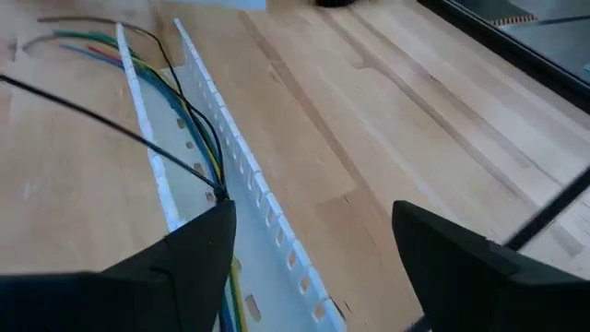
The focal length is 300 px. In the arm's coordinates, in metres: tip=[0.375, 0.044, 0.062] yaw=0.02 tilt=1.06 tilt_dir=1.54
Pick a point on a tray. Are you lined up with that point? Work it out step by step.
Tray: pixel (240, 184)
Going straight down, the gripper lands at: (301, 285)
Offset right in the image ~ -0.042 m
Offset up in the image ~ 0.068 m
Image right, in the arm's axes = (cos(yaw), sin(yaw)) = (cos(0.02), sin(0.02)) = (1.000, 0.020)
Image up, in the arm's axes = (-sin(yaw), cos(yaw)) = (-0.020, 1.000)
Move = offset right * image right + offset up * image up = -0.042 * (1.000, 0.020) + 0.068 * (-0.020, 1.000) = (-0.043, 0.067) m
New position = tip + move = (0.375, 0.044) + (-0.043, 0.067) = (0.332, 0.111) m
Distance to move = sqrt((-0.043)**2 + 0.067**2) = 0.080 m
Lined up (within 0.02 m)? 0.080 >= 0.02, so no
